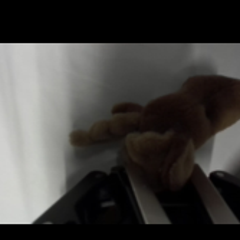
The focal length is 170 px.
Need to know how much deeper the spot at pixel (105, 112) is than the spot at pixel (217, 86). 0.043 m.
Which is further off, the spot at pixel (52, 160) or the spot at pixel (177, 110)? The spot at pixel (52, 160).
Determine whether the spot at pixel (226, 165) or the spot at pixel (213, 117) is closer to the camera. The spot at pixel (213, 117).
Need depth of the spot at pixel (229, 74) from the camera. 0.158 m.
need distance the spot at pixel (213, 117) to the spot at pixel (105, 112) 0.085 m.
